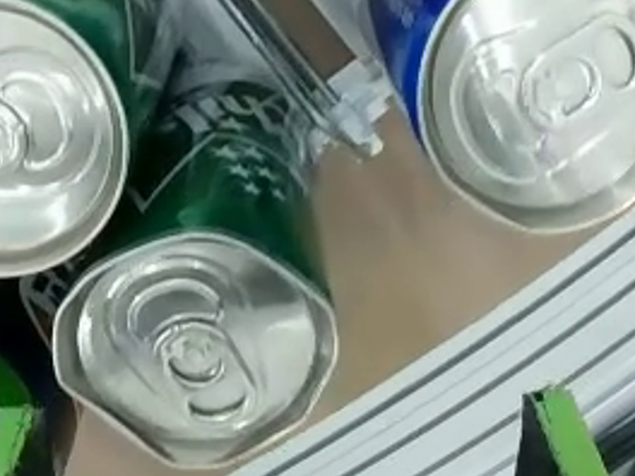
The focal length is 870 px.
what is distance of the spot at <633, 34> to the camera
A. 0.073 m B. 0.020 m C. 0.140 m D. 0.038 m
C
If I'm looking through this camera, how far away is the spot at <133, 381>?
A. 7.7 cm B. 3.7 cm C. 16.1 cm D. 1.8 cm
C
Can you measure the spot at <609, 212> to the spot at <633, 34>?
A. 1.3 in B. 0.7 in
A
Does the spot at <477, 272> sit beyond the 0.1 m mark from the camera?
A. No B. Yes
B
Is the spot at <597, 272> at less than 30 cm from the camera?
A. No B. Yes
A
